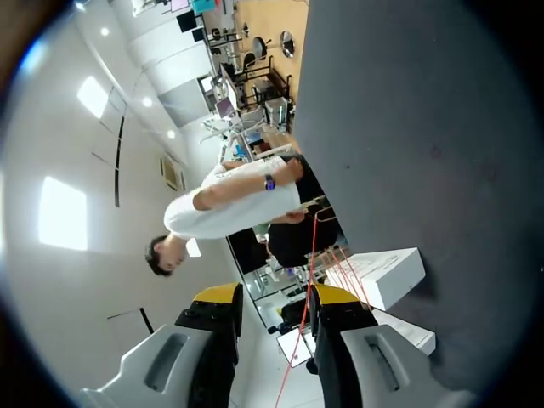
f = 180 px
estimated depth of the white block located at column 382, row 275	22.9 cm.
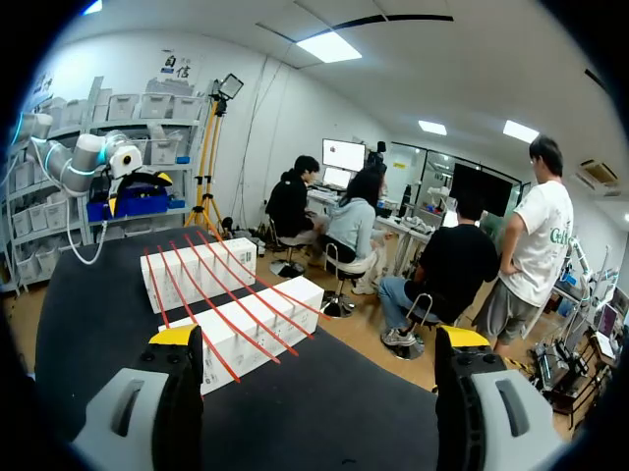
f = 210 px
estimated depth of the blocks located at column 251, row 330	24.9 cm.
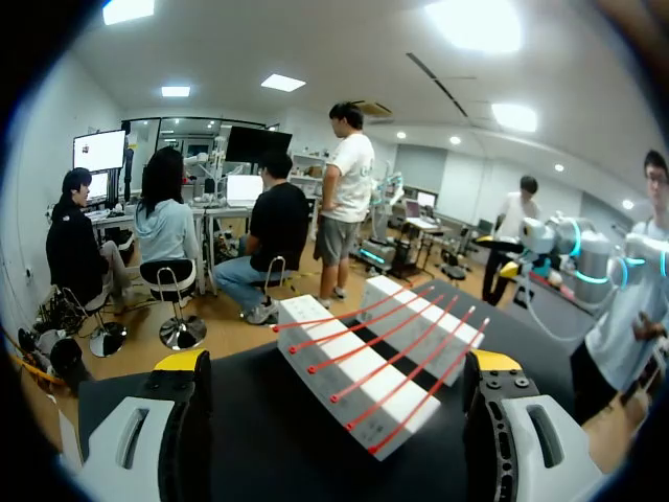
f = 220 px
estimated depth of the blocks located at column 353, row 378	23.3 cm.
